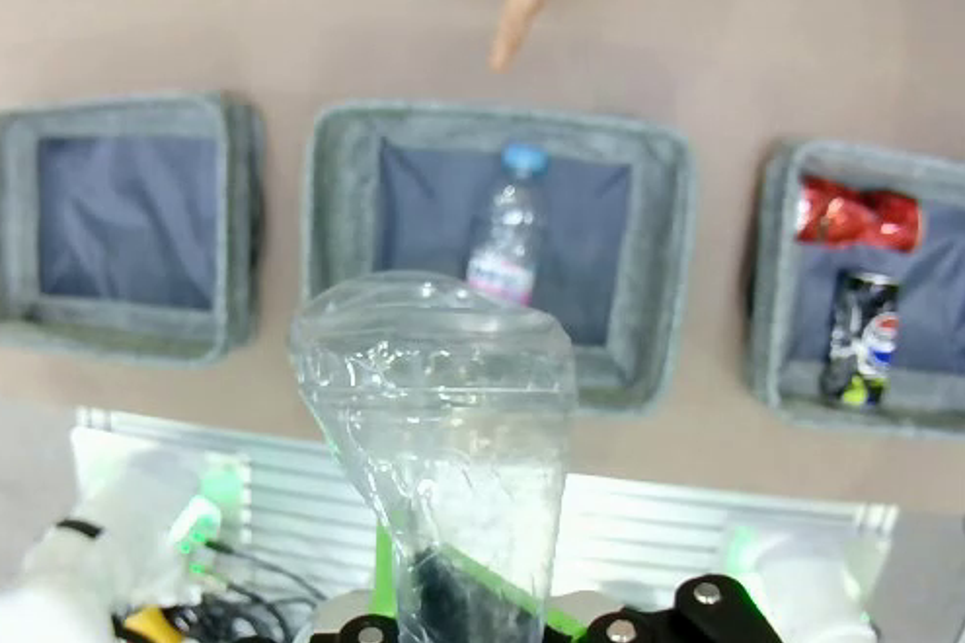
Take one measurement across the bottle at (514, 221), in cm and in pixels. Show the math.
Physical span ≈ 4.6 cm
Edges: (486, 214), (543, 229)
Span in pixels = sqrt((543 - 486)^2 + (229 - 214)^2) = 59 px
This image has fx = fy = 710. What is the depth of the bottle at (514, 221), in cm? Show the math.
Distance from the camera = focal length * physical span / span in pixels = 710 * 4.6 / 59 = 55.4 cm
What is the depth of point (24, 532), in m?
1.960
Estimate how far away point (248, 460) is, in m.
0.851
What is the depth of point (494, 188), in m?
0.549
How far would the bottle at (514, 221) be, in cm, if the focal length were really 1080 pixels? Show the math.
Distance from the camera = focal length * physical span / span in pixels = 1080 * 4.6 / 59 = 84.2 cm
